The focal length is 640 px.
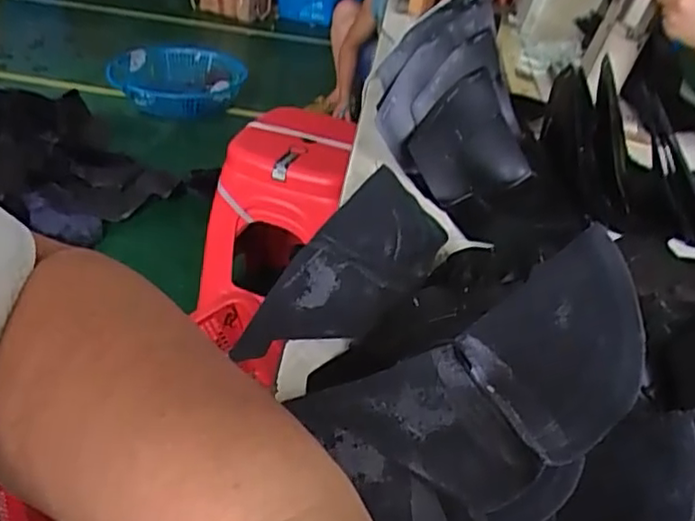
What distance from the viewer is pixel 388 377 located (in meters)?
0.47

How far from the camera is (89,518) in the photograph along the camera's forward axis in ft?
0.68

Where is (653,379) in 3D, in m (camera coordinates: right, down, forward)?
(0.214, 0.083, 0.454)

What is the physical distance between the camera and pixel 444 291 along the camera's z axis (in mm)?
518

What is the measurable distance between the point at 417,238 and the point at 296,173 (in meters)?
0.74

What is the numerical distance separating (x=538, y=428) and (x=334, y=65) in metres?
2.42

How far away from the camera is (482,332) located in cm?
47.5

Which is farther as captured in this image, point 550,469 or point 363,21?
point 363,21

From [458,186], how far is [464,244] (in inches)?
4.32

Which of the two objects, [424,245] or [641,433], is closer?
[641,433]

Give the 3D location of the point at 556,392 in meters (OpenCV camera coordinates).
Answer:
(0.139, 0.088, 0.431)

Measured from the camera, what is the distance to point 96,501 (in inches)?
7.83

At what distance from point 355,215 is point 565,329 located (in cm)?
25.1

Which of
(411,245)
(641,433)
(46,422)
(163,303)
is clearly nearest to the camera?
(46,422)

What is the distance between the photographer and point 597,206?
70.2 cm

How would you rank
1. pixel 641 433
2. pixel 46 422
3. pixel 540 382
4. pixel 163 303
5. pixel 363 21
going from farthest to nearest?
pixel 363 21 → pixel 540 382 → pixel 641 433 → pixel 163 303 → pixel 46 422

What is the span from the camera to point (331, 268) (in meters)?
0.57

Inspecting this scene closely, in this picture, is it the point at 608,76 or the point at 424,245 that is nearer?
the point at 424,245

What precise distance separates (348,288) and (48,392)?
0.37 metres

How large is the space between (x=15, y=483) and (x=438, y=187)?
564mm

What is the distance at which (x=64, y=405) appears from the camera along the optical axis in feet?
0.67

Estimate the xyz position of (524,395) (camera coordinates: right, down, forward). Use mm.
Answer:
(122, 93, 444)

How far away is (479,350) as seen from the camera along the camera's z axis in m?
0.47
